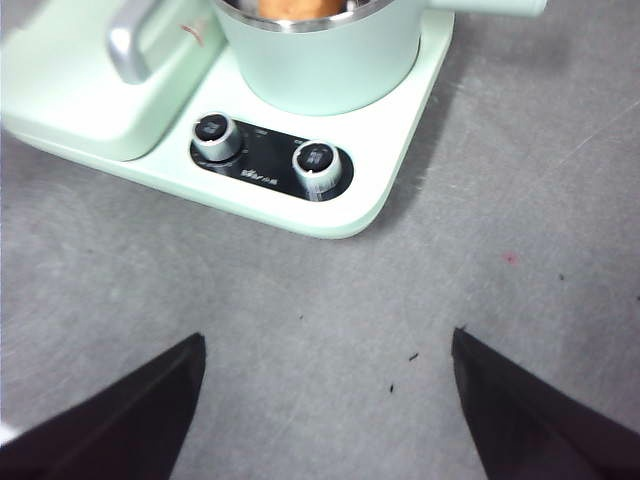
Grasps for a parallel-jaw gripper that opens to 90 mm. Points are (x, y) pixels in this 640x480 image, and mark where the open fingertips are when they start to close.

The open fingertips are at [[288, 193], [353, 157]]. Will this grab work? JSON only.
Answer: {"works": true}

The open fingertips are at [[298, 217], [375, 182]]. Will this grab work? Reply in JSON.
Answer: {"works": false, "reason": "misses"}

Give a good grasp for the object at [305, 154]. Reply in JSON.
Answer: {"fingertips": [[282, 179], [355, 161]]}

